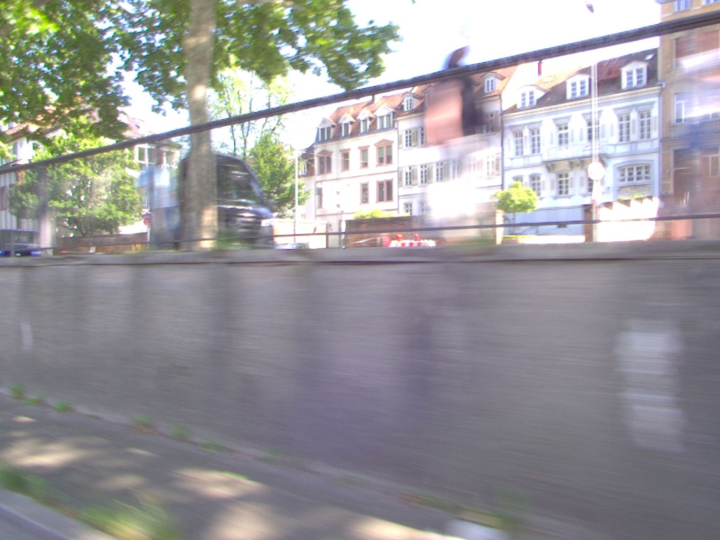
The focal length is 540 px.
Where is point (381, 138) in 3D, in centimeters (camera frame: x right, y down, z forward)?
(14, -81, 346)

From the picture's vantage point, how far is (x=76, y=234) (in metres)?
5.70

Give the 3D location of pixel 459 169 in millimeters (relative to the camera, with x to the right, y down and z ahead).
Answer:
(713, -682, 3813)

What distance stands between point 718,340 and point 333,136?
2.54 m

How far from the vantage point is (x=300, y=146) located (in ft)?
12.7

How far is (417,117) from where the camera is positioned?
11.0 feet

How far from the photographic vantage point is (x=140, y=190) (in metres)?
5.84

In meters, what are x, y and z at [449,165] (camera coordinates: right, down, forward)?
(0.65, -0.73, 3.89)

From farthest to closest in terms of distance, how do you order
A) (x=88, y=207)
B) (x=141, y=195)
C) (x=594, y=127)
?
(x=141, y=195) > (x=88, y=207) > (x=594, y=127)

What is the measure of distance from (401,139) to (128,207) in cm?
293

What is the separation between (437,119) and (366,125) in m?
0.51

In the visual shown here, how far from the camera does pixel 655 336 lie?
7.82ft

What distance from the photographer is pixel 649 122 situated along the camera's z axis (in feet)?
8.31

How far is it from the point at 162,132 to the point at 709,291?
4233mm

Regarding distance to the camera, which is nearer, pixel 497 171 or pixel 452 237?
pixel 497 171

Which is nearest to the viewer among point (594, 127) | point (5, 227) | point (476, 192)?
point (594, 127)

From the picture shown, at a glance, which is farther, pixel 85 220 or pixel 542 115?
pixel 85 220

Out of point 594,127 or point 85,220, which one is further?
point 85,220

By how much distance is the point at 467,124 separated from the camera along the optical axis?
387 centimetres

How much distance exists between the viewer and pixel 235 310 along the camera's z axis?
4.07 meters

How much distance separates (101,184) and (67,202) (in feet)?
1.57

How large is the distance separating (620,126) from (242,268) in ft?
8.71

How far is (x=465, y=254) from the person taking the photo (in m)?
3.04
